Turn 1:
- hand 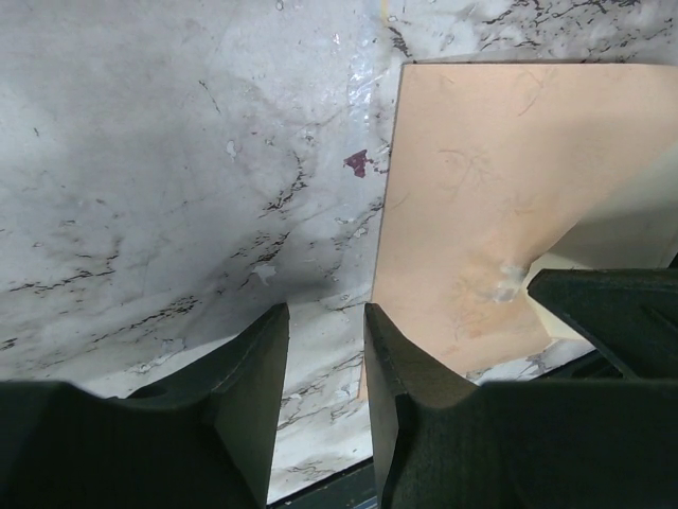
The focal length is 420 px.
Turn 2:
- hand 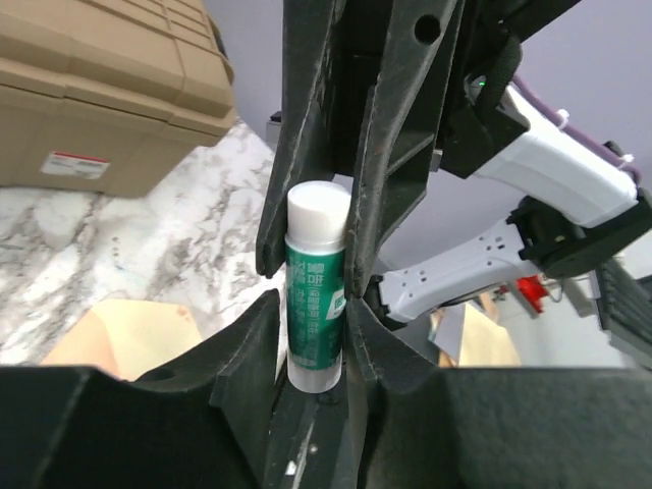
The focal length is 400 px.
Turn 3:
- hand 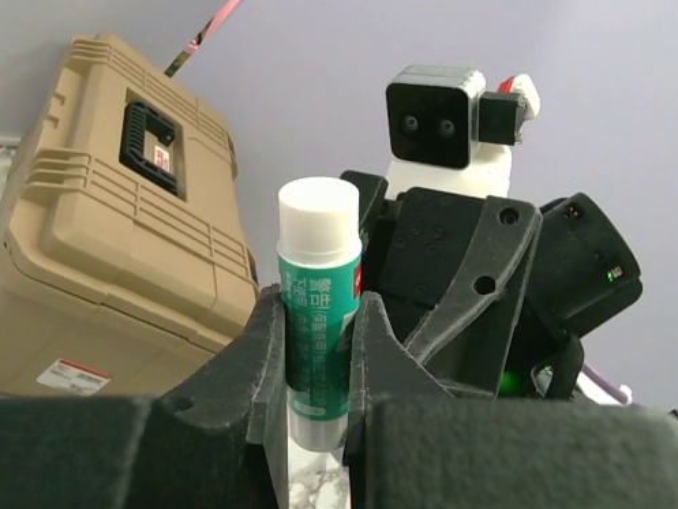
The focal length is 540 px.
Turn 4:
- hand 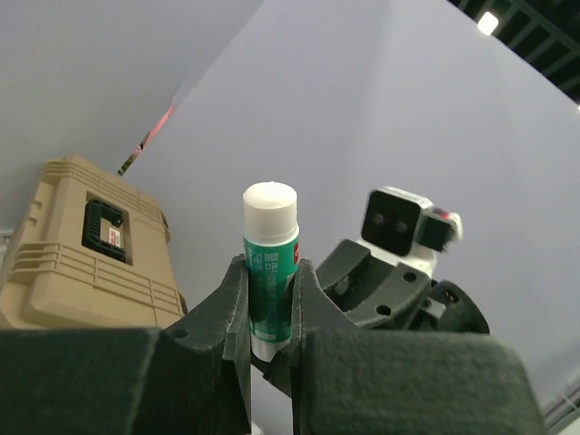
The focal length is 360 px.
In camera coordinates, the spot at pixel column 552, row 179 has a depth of 67.9 cm.
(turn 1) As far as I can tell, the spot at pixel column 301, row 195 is 12.6 cm from the camera.
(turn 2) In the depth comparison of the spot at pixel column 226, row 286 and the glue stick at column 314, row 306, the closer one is the glue stick at column 314, row 306.
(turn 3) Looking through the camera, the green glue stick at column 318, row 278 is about 11.9 cm away.
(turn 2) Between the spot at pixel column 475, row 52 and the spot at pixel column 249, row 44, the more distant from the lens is the spot at pixel column 249, row 44.
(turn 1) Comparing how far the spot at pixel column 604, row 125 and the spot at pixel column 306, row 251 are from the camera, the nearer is the spot at pixel column 306, row 251.
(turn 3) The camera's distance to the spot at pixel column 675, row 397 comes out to 70.8 cm.
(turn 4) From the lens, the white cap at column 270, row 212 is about 11.3 cm away.
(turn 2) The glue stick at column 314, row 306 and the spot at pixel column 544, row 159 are 27.8 cm apart.
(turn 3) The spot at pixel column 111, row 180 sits 47.7 cm from the camera.
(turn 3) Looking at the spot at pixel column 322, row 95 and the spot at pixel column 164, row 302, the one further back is the spot at pixel column 322, row 95.
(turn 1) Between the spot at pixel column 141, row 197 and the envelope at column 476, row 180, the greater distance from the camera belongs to the envelope at column 476, row 180.
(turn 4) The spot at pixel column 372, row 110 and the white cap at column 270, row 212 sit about 70.1 cm from each other.
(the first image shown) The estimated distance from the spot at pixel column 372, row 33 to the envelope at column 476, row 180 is 6.9 cm.
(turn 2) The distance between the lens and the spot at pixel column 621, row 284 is 68.8 cm.
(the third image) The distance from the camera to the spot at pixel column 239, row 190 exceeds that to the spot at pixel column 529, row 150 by 16.3 cm.
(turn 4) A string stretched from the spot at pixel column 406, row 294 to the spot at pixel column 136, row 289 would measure 41.5 cm.
